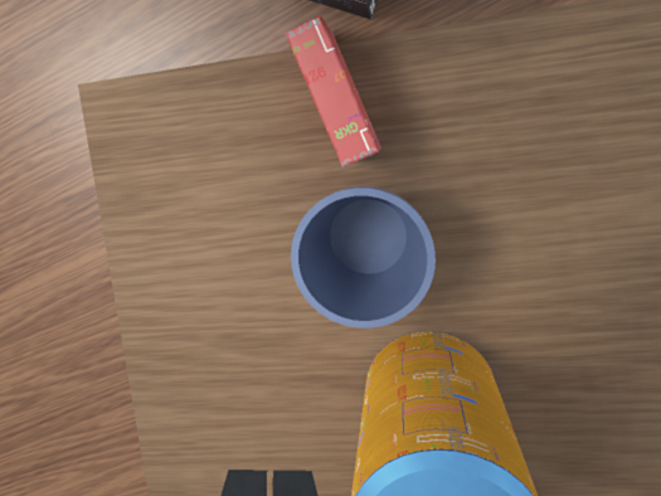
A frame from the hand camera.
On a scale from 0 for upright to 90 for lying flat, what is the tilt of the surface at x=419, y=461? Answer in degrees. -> 45
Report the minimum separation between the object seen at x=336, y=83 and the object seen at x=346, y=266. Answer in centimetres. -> 0.9
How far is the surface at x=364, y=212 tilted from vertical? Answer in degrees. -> 90
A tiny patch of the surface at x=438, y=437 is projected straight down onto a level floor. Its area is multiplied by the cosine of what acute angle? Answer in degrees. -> 90
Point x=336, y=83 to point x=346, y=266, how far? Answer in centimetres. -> 10.0
